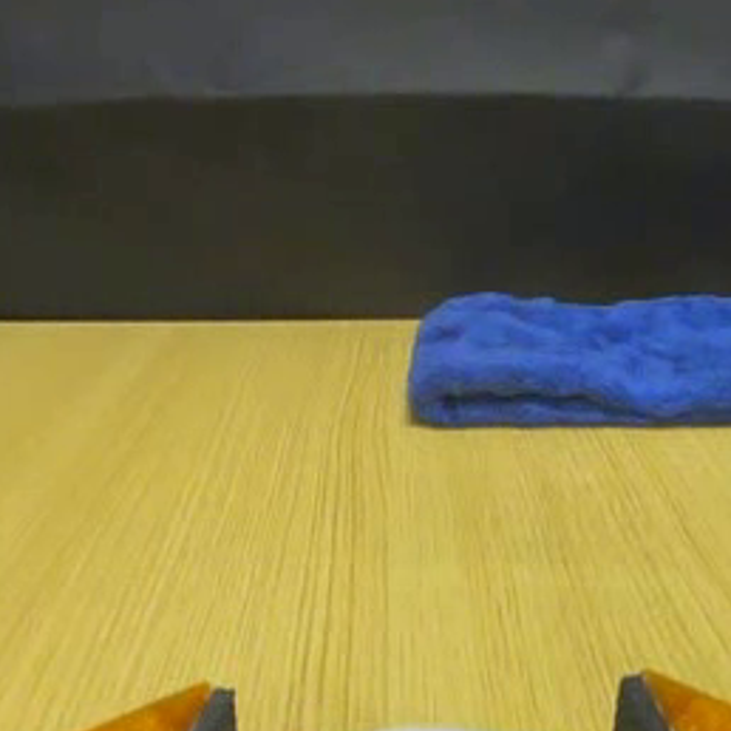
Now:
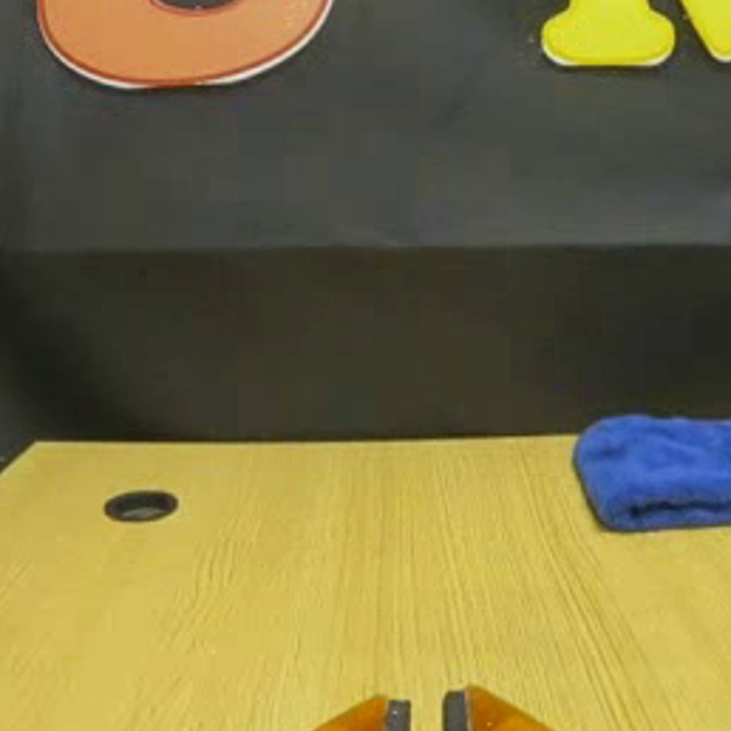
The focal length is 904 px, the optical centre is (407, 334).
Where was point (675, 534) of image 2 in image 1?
[500, 432]
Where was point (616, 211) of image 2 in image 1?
[477, 61]
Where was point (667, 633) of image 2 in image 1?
[431, 545]
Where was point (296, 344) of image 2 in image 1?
[119, 214]
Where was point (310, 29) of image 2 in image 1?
out of view
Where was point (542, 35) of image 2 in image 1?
out of view
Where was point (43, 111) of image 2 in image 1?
out of view
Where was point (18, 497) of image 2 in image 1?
out of view
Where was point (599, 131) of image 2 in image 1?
out of view
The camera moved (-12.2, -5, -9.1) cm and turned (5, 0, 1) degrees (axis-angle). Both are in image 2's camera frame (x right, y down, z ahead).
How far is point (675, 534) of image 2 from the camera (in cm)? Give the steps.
In image 1: (500, 432)
Lens distortion: too large to triangulate
Estimated depth ~ 55.3 cm
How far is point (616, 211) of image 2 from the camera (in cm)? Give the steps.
In image 1: (477, 61)
Lens distortion: too large to triangulate
Estimated depth ~ 70.6 cm
